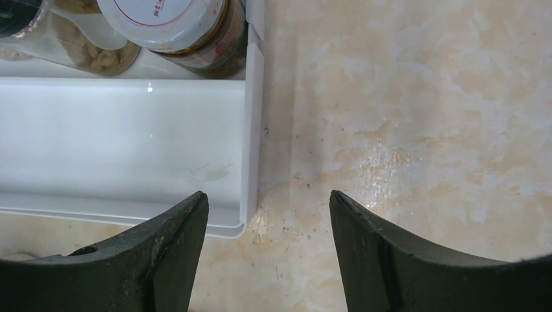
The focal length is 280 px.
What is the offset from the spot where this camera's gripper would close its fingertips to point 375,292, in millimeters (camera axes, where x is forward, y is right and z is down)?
(-65, 34, 20)

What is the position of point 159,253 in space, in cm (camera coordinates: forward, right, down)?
(8.5, -3.6, 2.9)

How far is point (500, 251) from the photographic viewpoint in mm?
218

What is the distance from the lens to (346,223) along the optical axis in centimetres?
11.6

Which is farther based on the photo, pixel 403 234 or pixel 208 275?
pixel 208 275

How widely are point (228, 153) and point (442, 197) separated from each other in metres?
0.174

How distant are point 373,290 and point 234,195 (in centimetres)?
16.4

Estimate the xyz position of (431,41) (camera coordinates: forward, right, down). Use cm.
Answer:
(21.0, 11.7, -8.8)

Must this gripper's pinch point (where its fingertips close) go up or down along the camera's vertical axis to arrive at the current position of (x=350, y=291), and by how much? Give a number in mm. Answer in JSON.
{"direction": "down", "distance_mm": 33}

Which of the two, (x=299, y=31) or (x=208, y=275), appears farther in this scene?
(x=208, y=275)

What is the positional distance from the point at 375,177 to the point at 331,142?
0.046 meters

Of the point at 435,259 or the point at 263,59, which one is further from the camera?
the point at 263,59

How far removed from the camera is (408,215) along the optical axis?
22.3 cm

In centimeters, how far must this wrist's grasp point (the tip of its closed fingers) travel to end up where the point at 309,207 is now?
9.1

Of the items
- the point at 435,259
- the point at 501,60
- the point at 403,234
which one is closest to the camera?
the point at 435,259

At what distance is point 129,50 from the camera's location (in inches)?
8.65

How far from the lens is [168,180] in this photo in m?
0.242

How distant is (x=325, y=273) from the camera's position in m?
0.236

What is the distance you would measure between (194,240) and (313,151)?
0.425ft

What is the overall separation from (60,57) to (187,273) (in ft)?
0.566

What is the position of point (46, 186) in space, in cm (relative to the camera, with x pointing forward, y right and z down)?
(25.5, -21.1, 2.6)

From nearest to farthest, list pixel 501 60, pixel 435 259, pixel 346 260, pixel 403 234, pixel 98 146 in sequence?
1. pixel 435 259
2. pixel 403 234
3. pixel 346 260
4. pixel 501 60
5. pixel 98 146

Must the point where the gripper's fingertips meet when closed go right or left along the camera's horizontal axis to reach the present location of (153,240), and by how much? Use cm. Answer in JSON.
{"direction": "left", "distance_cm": 3.3}

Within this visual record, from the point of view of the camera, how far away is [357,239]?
0.102 m

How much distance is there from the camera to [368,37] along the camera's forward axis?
21.4cm

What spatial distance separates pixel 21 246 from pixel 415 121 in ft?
1.225

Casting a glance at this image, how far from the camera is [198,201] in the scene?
0.128 m
